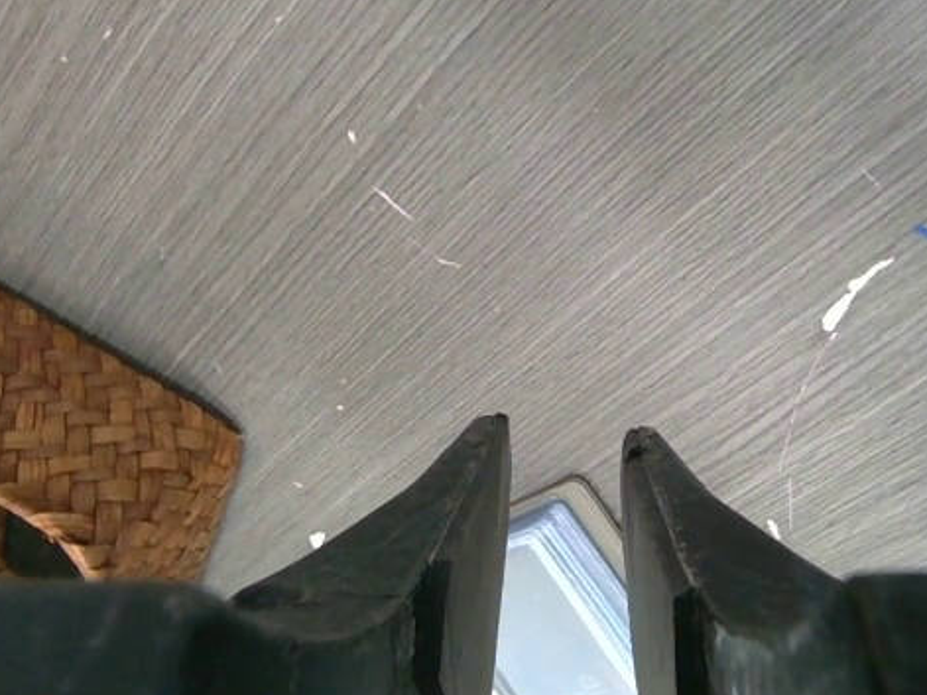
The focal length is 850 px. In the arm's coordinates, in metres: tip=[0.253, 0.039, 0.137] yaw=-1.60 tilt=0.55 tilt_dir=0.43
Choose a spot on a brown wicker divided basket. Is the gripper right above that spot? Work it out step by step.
Brown wicker divided basket: pixel (6, 422)
Going straight down, the gripper lands at: (675, 241)
Error right in the picture ≈ -0.217 m
Error up in the picture ≈ -0.061 m
Picture right, in the arm's axes = (cos(yaw), sin(yaw)) = (cos(-1.60), sin(-1.60)) = (-0.029, -1.000)
Picture up, in the arm's axes = (-sin(yaw), cos(yaw)) = (1.000, -0.029)
Move = error right × picture right + error up × picture up = -0.217 × (-0.029, -1.000) + (-0.061) × (1.000, -0.029) = (-0.055, 0.219) m
Target = tip + move = (0.253, 0.039) + (-0.055, 0.219) = (0.198, 0.258) m
Distance to move = √((-0.055)² + 0.219²) = 0.226 m
Lined up (within 0.02 m)? 0.226 ≥ 0.02, so no
